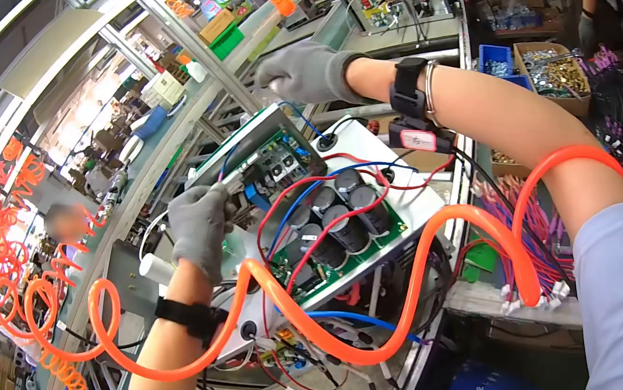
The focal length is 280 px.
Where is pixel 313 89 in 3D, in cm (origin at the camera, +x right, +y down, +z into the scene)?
(0.4, -11.1, 28.5)

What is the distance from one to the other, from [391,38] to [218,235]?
122.3 cm

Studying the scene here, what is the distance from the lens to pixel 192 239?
272 millimetres

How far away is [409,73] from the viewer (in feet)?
0.711

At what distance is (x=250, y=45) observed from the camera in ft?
2.958

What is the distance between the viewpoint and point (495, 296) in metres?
0.407

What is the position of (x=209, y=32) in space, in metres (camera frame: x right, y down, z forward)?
(-0.327, -0.540, 0.780)

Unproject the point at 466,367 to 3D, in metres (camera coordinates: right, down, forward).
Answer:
(0.381, 0.405, 0.510)

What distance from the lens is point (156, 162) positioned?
685mm

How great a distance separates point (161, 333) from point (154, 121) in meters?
0.789

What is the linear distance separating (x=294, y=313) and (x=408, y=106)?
19.3 cm

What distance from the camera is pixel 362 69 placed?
24.8 cm

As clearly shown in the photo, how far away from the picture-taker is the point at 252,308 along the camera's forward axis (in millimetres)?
376

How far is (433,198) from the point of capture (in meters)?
0.334

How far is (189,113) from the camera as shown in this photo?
76.1cm

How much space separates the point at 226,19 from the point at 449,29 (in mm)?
904
